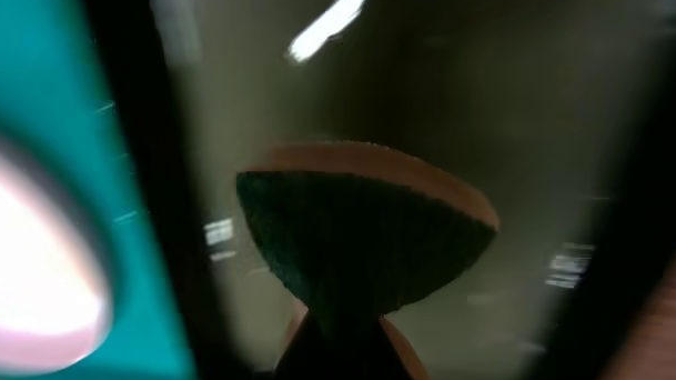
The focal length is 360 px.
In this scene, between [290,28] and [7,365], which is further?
[7,365]

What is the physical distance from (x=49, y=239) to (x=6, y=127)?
6.8 centimetres

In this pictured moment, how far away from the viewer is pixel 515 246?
0.539 feet

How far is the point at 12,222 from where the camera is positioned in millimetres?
200

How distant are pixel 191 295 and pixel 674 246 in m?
0.242

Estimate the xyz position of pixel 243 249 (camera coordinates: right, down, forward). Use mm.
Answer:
(-49, 31, 187)

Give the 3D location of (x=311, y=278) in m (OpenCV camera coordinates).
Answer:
(-0.005, 0.018, 0.074)

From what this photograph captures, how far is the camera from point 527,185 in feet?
0.487

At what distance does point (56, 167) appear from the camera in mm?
177

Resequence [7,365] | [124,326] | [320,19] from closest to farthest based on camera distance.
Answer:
[320,19]
[124,326]
[7,365]

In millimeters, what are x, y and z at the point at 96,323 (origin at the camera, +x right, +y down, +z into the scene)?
(-162, 90, 239)

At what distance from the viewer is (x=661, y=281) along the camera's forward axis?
0.538ft

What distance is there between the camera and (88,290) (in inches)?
8.73

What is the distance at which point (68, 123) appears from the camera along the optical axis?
0.164 m

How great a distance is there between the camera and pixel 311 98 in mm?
143

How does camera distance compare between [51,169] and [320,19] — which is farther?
[51,169]

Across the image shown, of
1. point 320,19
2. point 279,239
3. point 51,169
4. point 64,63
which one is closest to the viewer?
point 279,239

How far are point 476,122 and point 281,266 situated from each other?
0.325ft

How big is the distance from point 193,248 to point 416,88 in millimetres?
139

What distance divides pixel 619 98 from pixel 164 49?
0.559 ft

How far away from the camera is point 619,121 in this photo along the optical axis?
0.131 m

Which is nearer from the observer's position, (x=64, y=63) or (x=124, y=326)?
(x=64, y=63)

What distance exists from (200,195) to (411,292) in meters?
0.128
